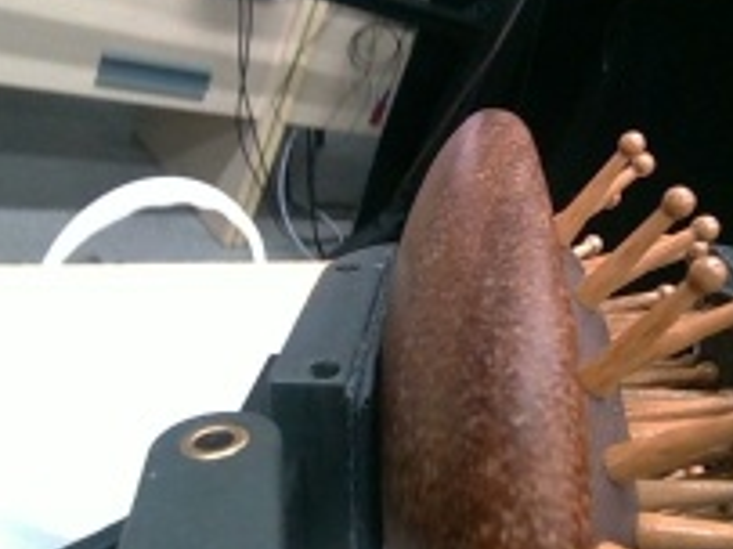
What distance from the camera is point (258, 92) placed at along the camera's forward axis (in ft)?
5.432

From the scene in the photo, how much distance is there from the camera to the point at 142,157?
2.081 meters

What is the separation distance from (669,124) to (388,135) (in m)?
0.539

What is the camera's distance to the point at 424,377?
7.6cm

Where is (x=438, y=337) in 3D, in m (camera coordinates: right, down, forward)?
(0.007, 0.006, 0.077)

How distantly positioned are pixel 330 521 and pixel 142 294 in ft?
1.469

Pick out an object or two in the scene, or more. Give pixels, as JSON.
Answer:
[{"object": "ball-tipped wooden pins", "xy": [677, 428]}]

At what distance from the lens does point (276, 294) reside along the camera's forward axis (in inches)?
22.25

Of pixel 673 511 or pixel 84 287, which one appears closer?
pixel 673 511

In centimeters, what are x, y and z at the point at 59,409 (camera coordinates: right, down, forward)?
(-14.6, 6.5, 40.0)

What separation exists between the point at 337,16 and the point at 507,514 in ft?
5.476

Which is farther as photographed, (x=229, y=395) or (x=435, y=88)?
(x=435, y=88)

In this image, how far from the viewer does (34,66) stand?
1416 mm

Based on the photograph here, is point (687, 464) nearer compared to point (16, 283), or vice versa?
point (687, 464)

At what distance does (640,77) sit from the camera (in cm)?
142.9

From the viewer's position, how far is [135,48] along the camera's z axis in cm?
148.1

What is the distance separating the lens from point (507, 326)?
73 mm

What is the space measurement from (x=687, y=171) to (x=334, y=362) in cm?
141.4
